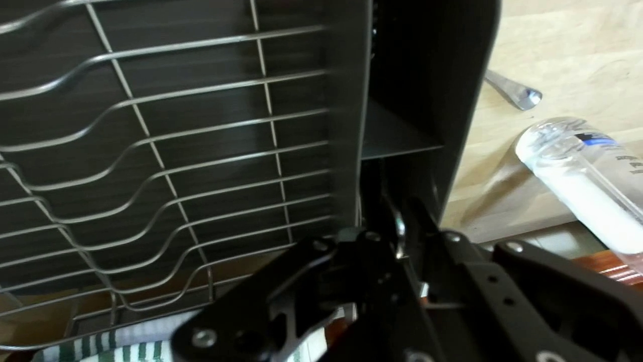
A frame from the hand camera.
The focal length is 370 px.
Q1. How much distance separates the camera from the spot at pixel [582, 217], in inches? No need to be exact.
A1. ~15 in

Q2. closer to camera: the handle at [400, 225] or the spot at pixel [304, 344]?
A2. The handle at [400, 225]

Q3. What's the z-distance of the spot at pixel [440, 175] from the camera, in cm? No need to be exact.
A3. ~20 cm

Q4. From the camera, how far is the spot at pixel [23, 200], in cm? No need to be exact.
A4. ~26 cm

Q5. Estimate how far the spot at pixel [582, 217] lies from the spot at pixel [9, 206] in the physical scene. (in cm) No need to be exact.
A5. ~50 cm

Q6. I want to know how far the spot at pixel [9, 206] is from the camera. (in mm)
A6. ~261 mm

